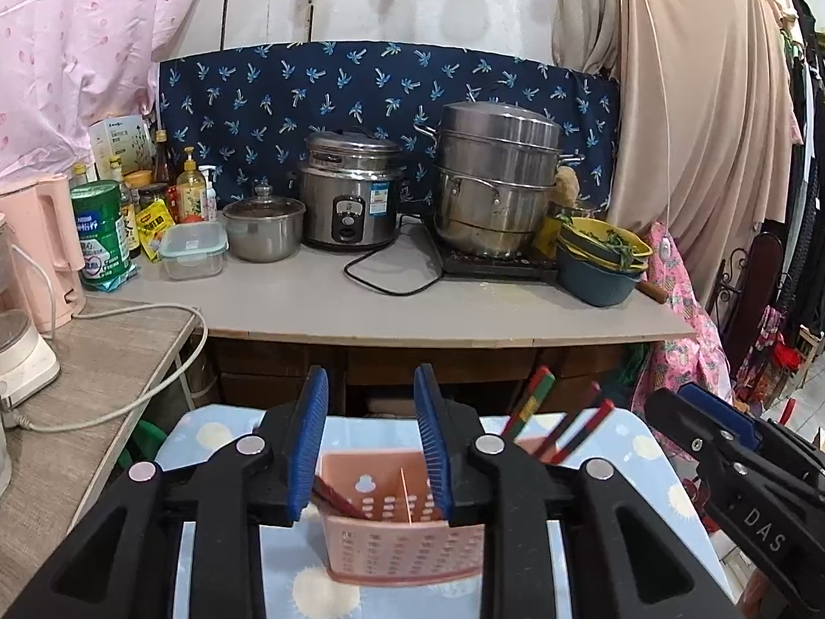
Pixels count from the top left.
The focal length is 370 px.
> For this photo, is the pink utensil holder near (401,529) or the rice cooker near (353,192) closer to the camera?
pink utensil holder
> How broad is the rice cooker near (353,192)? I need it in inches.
9.0
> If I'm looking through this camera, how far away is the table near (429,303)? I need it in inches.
26.6
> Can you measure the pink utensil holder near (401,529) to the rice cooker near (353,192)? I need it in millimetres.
682
